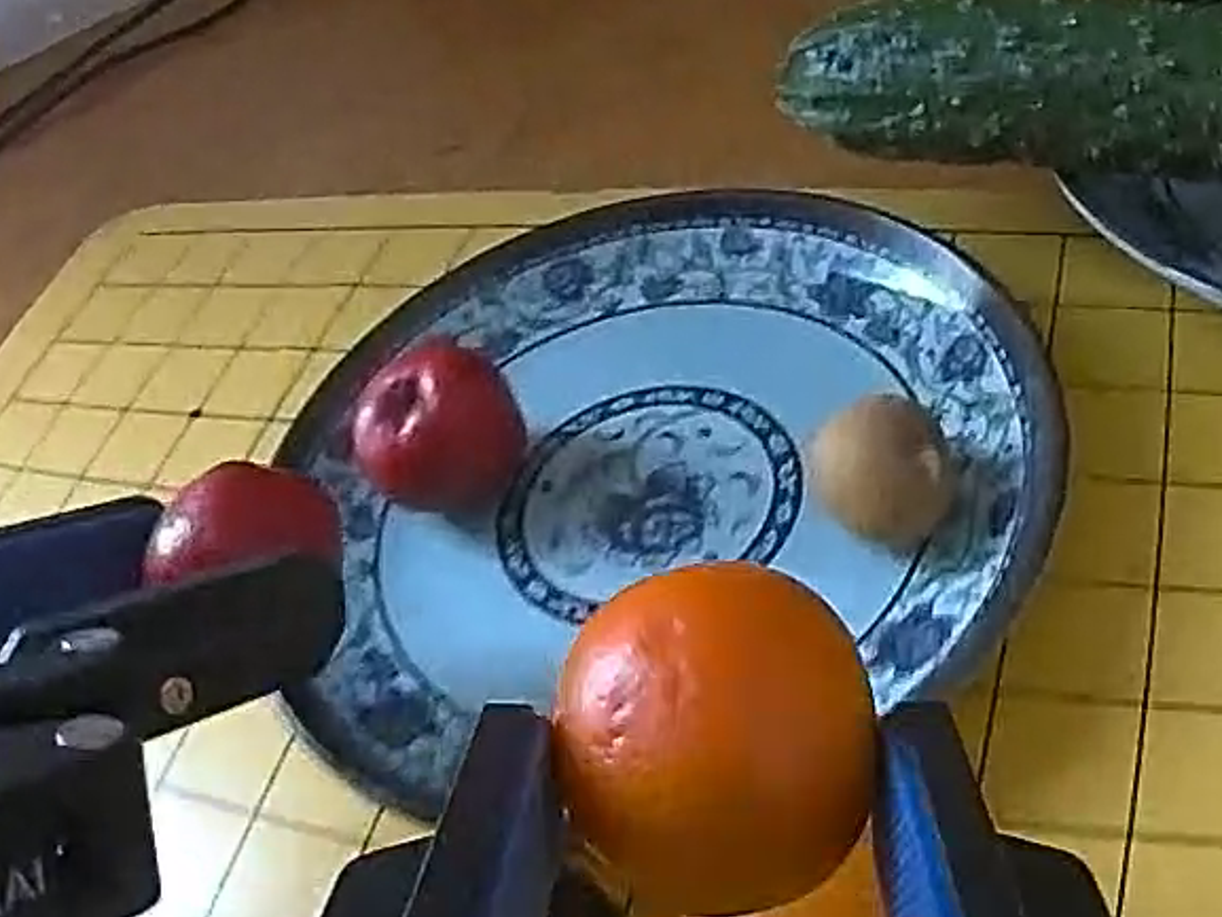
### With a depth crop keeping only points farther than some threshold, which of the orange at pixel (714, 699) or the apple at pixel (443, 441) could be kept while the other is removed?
the apple

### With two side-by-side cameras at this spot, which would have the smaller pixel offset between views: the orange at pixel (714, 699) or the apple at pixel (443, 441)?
the apple

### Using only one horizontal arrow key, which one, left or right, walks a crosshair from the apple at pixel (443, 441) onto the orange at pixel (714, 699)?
right

